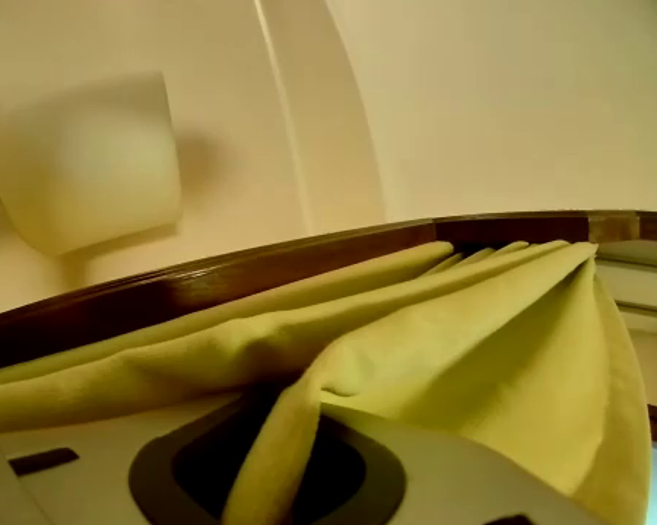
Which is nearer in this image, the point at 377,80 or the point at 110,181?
the point at 110,181

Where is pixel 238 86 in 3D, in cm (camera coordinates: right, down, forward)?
(-36.9, -82.8, 81.9)

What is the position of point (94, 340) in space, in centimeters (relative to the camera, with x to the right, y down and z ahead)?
(-24.8, 8.3, 14.5)

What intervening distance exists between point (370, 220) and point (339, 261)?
3.300 ft

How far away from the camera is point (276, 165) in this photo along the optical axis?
94.0 cm

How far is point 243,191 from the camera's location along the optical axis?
84.2 centimetres

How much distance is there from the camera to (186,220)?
697 mm

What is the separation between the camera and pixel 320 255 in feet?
1.105

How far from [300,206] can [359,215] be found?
39.0 centimetres

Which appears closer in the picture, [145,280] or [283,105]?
[145,280]

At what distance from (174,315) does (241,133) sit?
0.908m

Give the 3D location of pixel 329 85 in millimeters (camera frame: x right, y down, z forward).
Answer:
(50, -1040, 1131)

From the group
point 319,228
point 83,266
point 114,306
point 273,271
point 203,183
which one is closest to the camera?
point 114,306

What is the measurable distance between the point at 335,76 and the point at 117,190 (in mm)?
1371

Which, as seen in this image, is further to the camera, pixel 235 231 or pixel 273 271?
pixel 235 231

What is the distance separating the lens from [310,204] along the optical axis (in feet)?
3.454

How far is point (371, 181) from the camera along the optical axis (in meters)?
1.313

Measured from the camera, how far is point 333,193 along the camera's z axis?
114.2cm

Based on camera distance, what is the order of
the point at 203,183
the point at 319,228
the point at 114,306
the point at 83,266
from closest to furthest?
the point at 114,306, the point at 83,266, the point at 203,183, the point at 319,228

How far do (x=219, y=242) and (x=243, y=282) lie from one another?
0.614 m

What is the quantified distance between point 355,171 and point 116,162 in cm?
113.7

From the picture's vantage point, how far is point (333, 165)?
114.4cm

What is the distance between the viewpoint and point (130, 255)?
1.845ft
